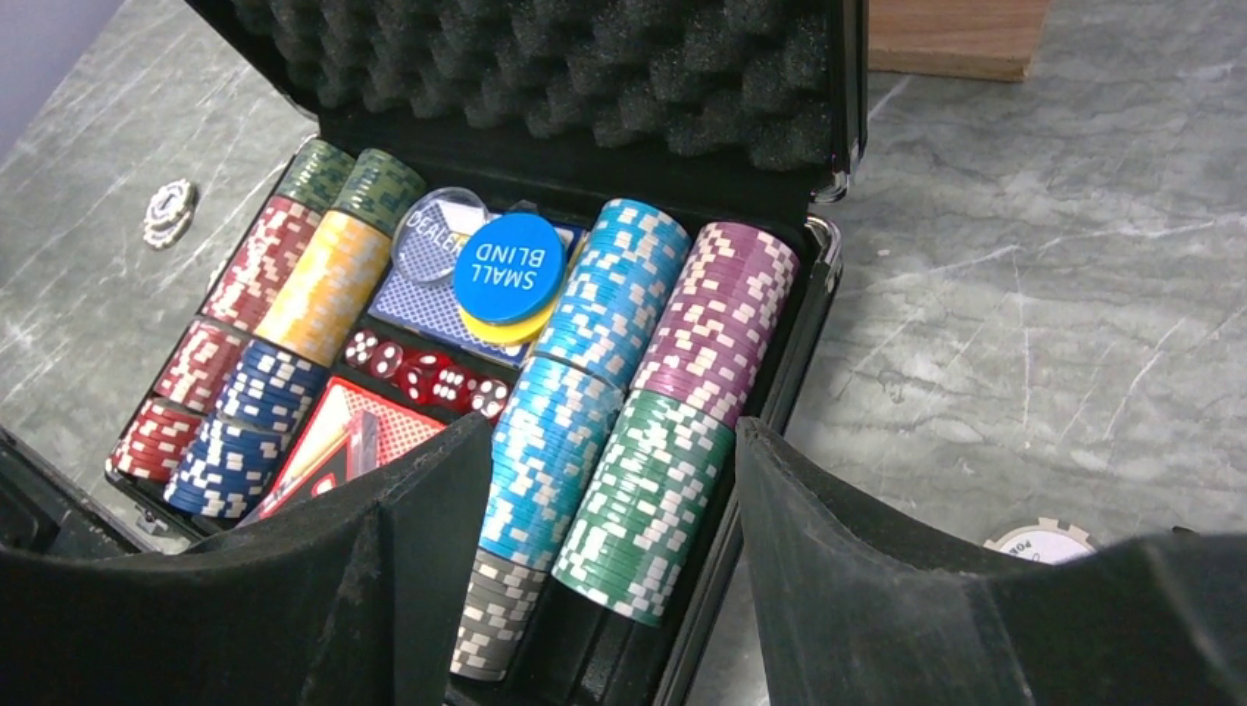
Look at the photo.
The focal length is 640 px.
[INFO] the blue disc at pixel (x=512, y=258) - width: 49 mm
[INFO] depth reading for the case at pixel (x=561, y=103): 257 mm
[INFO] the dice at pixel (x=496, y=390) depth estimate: 257 mm
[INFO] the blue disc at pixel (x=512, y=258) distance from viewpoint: 263 mm
